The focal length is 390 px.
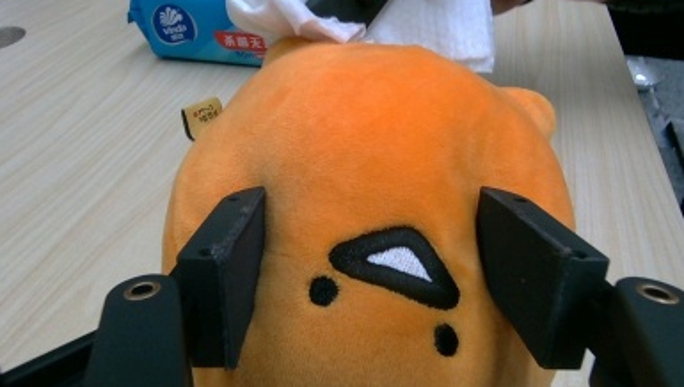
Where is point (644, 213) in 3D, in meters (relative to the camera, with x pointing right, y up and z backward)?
(0.148, -0.010, -0.190)

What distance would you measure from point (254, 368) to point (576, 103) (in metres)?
0.26

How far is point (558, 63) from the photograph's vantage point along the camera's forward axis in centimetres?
28.5

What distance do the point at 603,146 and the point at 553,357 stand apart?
0.649ft

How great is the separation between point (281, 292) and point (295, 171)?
2.6cm

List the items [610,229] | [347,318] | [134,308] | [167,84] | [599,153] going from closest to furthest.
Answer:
[134,308] → [347,318] → [610,229] → [599,153] → [167,84]

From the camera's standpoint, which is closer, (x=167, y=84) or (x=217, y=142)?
(x=217, y=142)

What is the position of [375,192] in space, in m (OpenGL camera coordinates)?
(0.007, 0.000, -0.084)

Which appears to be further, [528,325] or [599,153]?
[599,153]

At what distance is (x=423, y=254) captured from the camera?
0.08m

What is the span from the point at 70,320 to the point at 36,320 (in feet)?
0.05

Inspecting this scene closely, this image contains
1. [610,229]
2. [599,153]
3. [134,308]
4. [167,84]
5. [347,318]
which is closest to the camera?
[134,308]

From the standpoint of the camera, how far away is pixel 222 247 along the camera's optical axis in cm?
6.4

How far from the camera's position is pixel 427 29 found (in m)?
0.15

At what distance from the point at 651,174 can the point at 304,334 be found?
220 millimetres

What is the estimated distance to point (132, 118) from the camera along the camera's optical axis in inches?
9.76

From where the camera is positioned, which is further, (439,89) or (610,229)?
(610,229)

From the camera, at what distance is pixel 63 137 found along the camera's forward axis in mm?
236

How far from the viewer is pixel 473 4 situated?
151 mm

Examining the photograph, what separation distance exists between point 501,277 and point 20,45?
417 mm

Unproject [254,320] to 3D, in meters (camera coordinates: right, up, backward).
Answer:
(-0.018, -0.027, -0.081)

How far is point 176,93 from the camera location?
267 mm

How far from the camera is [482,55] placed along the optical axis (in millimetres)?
149
